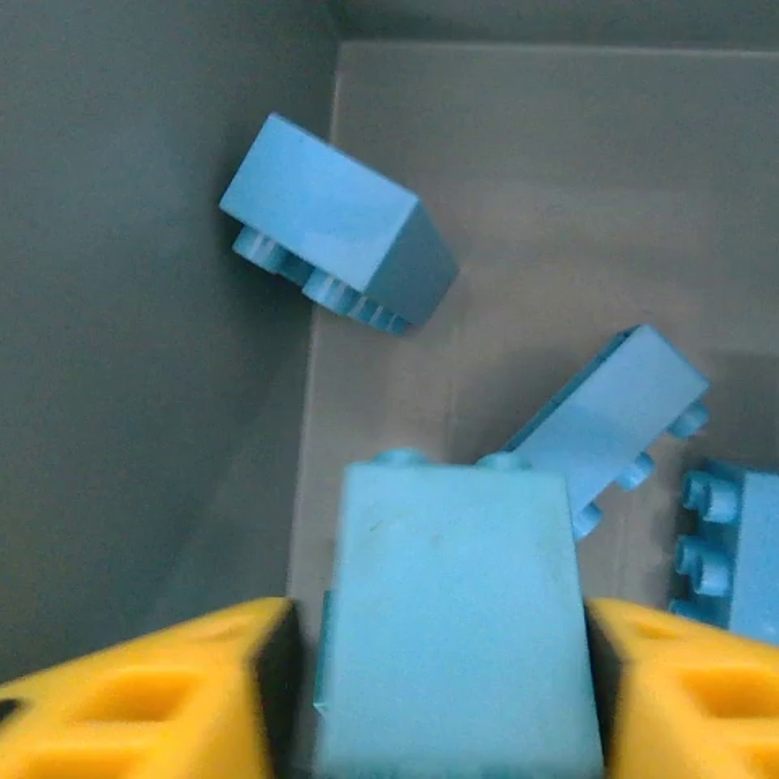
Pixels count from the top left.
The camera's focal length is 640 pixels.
Someone behind the camera has a finger on the light blue brick at column 638, row 393. Should I tell them to slide it right or left to reach the blue lego at column 328, row 226?
Answer:
Left
Would pulling the blue lego at column 328, row 226 toward the light blue brick at column 638, row 393 mean dragging it to the left in the image?
Answer:
No
